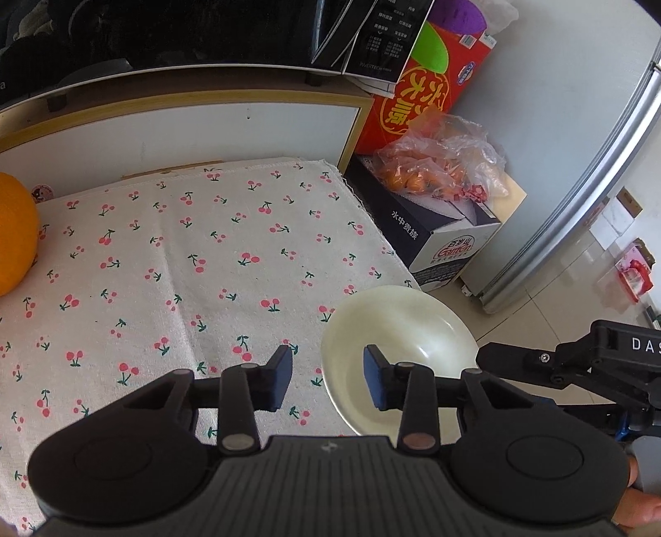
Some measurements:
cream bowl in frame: yep
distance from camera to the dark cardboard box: 0.462 metres
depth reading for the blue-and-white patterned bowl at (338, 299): blue-and-white patterned bowl not found
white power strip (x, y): no white power strip in this image
